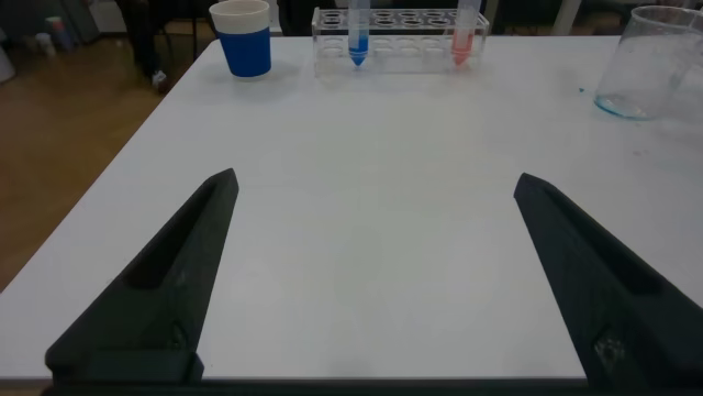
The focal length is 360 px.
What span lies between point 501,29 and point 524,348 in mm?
3157

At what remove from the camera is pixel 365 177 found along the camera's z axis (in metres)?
0.345

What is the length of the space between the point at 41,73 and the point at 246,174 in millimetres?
2766

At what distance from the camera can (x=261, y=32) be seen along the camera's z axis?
463mm

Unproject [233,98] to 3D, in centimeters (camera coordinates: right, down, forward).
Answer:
(-14.7, -12.9, 46.5)

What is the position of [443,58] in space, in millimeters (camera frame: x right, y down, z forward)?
(141, -199, 511)

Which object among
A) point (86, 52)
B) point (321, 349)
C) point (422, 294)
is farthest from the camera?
point (86, 52)

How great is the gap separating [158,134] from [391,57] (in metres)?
0.325

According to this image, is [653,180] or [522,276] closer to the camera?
[522,276]

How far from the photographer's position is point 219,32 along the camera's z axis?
1.510 feet

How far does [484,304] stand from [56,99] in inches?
100.44

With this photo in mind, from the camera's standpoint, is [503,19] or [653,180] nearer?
[653,180]

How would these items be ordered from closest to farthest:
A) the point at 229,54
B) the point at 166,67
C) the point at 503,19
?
the point at 229,54, the point at 166,67, the point at 503,19

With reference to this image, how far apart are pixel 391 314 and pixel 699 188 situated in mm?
326

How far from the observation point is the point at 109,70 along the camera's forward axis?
2274 millimetres

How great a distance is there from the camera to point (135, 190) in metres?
0.332

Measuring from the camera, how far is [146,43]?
76.36 inches

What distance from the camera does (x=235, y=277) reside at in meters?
0.262

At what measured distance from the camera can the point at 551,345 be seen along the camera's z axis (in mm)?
222

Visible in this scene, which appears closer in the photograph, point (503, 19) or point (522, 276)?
point (522, 276)

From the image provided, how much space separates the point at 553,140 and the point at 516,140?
0.041m

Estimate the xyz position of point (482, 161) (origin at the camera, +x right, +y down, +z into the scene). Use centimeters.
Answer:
(14.1, -3.6, 36.3)

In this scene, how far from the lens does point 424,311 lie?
9.45 inches
